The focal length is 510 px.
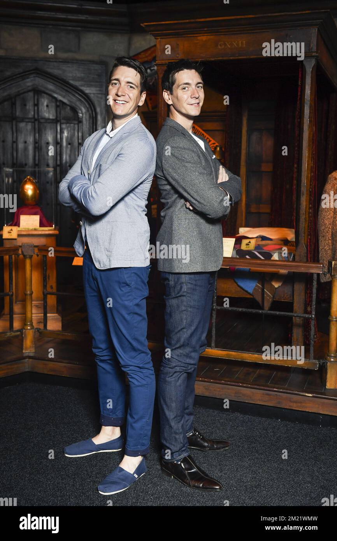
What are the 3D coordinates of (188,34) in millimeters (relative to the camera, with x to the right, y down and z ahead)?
(146, -1722, 3711)

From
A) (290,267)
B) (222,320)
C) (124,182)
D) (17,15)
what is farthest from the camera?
(17,15)

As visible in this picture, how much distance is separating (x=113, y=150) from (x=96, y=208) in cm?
32

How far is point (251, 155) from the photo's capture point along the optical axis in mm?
6422

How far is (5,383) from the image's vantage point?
12.5ft

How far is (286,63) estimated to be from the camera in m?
4.61

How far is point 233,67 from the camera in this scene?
478cm

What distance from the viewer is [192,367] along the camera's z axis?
251 cm

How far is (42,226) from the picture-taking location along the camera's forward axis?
187 inches

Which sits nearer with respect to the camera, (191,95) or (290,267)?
(191,95)

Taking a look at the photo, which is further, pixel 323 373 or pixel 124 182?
pixel 323 373

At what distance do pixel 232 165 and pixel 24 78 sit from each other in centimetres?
301

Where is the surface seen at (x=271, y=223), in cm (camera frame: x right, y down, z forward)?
(125, -57, 617)

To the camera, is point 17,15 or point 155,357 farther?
point 17,15

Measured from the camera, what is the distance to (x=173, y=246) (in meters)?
2.39

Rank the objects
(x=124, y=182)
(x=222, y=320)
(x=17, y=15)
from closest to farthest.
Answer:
(x=124, y=182)
(x=222, y=320)
(x=17, y=15)

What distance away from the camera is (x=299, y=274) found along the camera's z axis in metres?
3.78

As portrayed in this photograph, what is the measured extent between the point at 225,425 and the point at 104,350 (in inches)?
41.3

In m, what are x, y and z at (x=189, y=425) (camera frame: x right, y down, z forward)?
(0.12, 0.86, 2.82)

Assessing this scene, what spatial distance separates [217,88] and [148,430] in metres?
4.22

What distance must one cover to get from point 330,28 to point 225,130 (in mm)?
2351

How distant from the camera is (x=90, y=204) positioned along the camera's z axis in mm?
2230

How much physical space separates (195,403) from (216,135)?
409 cm
